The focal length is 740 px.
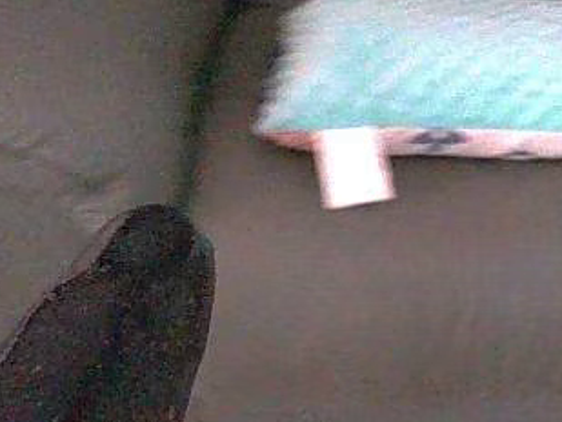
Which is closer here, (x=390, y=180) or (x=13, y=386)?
(x=13, y=386)

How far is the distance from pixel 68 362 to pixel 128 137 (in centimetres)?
47.6

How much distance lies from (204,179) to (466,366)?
0.25 m

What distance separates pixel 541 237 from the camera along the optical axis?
1.808ft

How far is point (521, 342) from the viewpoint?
1.825ft

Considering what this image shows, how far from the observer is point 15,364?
0.07 metres

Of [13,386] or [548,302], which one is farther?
[548,302]

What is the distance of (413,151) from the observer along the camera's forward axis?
0.59m

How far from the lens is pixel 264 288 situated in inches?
21.51

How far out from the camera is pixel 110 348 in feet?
0.23

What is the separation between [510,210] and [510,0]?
21.4cm

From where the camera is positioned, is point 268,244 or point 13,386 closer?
point 13,386

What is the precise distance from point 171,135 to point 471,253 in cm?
24.4

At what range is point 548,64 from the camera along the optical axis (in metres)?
0.57

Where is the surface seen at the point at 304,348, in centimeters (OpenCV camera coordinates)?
(1.8, 10.3, 55.8)

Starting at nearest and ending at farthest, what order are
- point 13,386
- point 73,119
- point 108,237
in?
point 13,386 → point 108,237 → point 73,119

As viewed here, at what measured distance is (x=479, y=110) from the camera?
565 millimetres

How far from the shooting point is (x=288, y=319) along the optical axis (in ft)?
1.80

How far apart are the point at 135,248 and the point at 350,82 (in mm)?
495

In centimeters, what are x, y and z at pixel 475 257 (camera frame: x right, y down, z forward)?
(14.7, 3.6, 54.5)

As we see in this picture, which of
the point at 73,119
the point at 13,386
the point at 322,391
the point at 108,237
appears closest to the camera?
the point at 13,386

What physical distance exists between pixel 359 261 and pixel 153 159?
0.541ft

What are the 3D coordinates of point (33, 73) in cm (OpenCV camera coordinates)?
(-16.1, -9.0, 51.4)
